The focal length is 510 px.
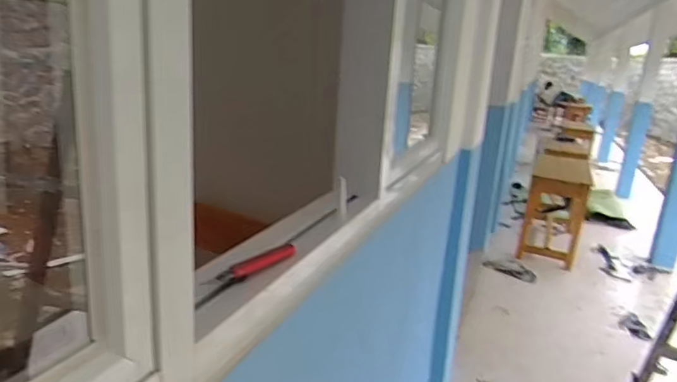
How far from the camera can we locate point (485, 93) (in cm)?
180.8

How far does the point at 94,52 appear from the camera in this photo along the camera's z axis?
1.101ft

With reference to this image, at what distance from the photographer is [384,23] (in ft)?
2.963

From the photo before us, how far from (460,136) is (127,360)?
1516mm

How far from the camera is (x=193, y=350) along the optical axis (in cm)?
47.8

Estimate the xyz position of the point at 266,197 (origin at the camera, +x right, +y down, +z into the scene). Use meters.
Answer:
(-0.143, 0.013, 1.018)

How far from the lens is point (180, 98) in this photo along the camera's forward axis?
40.9cm

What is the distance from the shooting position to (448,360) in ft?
7.008

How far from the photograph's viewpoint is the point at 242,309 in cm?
54.7

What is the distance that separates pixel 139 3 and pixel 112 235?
0.166 meters

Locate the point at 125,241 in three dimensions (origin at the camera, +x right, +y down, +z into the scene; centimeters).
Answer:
(-15.9, 3.8, 38.1)

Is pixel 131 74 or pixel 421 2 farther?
pixel 421 2

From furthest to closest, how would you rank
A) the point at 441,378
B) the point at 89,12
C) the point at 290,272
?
the point at 441,378 → the point at 290,272 → the point at 89,12

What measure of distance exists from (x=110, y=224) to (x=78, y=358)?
100 mm

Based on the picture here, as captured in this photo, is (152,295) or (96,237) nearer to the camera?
(96,237)

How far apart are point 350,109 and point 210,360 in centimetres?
58.4

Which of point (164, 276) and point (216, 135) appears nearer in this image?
point (164, 276)

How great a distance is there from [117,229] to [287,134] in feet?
2.065

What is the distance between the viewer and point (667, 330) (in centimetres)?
125.6

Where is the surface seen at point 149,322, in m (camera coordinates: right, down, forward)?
(-0.156, 0.108, 0.420)

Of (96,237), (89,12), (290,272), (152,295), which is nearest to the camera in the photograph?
(89,12)

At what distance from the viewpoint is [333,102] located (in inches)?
38.08

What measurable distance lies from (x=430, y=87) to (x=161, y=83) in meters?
1.154
